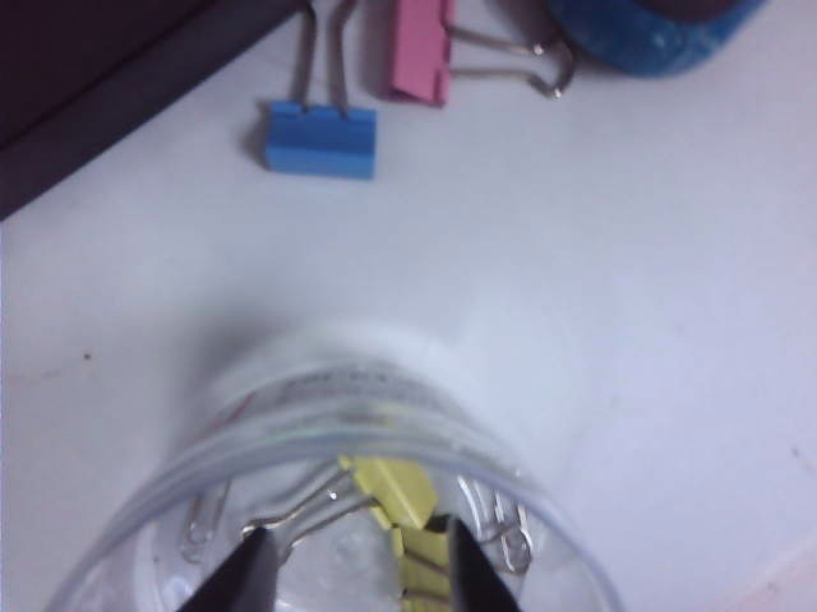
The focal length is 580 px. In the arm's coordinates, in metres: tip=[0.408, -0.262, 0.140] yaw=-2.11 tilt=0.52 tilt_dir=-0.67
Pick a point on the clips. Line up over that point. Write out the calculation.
Clips: at (398, 491)
Spot straight below the gripper: (366, 459)
Error right in the picture ≈ 0.009 m
Error up in the picture ≈ -0.007 m
Picture right, in the arm's axes = (cos(yaw), sin(yaw)) = (cos(-2.11), sin(-2.11)) = (-0.513, -0.858)
Picture up, in the arm's axes = (-sin(yaw), cos(yaw)) = (0.858, -0.513)
Move = error right × picture right + error up × picture up = 0.009 × (-0.513, -0.858) + (-0.007) × (0.858, -0.513) = (-0.011, -0.004) m
Goal = tip + move = (0.408, -0.262) + (-0.011, -0.004) = (0.397, -0.266) m
Distance to move = √((-0.011)² + (-0.004)²) = 0.012 m
Lined up to begin with (within 0.02 m)? 0.012 < 0.02, so yes
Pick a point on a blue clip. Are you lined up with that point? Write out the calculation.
Blue clip: at (322, 139)
Spot straight below the gripper: (366, 459)
Error right in the picture ≈ -0.013 m
Error up in the picture ≈ 0.078 m
Picture right, in the arm's axes = (cos(yaw), sin(yaw)) = (cos(-2.11), sin(-2.11)) = (-0.513, -0.858)
Picture up, in the arm's axes = (-sin(yaw), cos(yaw)) = (0.858, -0.513)
Move = error right × picture right + error up × picture up = -0.013 × (-0.513, -0.858) + 0.078 × (0.858, -0.513) = (0.074, -0.029) m
Goal = tip + move = (0.408, -0.262) + (0.074, -0.029) = (0.482, -0.291) m
Distance to move = √(0.074² + (-0.029)²) = 0.079 m
Lined up (within 0.02 m)? 0.079 ≥ 0.02, so no
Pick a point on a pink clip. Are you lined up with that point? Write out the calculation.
Pink clip: at (423, 51)
Spot straight below the gripper: (366, 459)
Error right in the picture ≈ 0.011 m
Error up in the picture ≈ 0.101 m
Picture right, in the arm's axes = (cos(yaw), sin(yaw)) = (cos(-2.11), sin(-2.11)) = (-0.513, -0.858)
Picture up, in the arm's axes = (-sin(yaw), cos(yaw)) = (0.858, -0.513)
Move = error right × picture right + error up × picture up = 0.011 × (-0.513, -0.858) + 0.101 × (0.858, -0.513) = (0.081, -0.061) m
Goal = tip + move = (0.408, -0.262) + (0.081, -0.061) = (0.489, -0.323) m
Distance to move = √(0.081² + (-0.061)²) = 0.101 m
Lined up (within 0.02 m)? 0.101 ≥ 0.02, so no
